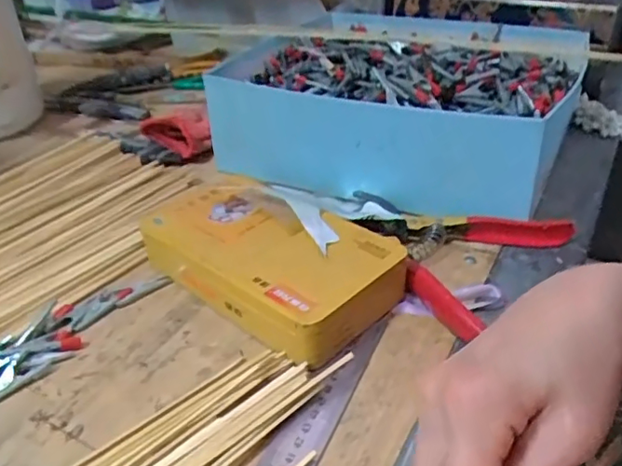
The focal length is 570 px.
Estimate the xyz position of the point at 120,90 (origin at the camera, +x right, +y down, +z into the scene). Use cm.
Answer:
(-25.7, -19.1, 77.3)

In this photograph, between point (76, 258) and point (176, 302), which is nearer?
point (176, 302)

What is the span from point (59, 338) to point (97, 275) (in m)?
0.070

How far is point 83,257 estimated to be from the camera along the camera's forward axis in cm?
45.5

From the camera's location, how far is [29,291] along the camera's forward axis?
42.2 cm

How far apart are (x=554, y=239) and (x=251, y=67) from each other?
0.377 metres

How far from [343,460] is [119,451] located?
11.9 cm

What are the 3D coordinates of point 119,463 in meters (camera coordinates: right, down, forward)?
(-0.099, 0.119, 0.297)

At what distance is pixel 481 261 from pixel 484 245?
2.0 cm

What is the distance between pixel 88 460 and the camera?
0.303 metres

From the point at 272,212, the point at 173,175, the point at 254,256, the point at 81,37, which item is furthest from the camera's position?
the point at 81,37

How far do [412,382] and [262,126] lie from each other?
253mm

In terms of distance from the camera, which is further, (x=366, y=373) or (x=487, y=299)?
(x=487, y=299)

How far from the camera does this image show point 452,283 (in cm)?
41.8

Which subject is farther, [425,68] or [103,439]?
[425,68]

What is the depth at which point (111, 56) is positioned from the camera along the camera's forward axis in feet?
3.089

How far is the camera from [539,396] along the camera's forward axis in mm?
215

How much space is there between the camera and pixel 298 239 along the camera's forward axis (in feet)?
1.342

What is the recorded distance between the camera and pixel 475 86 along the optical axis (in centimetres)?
58.0

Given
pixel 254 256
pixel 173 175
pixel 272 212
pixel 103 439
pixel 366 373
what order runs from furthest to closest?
pixel 173 175 > pixel 272 212 > pixel 254 256 > pixel 366 373 > pixel 103 439

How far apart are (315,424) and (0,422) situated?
18.0 centimetres

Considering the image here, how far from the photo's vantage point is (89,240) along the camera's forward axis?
474mm

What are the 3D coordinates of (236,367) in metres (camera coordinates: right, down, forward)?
(-0.046, 0.083, 0.356)
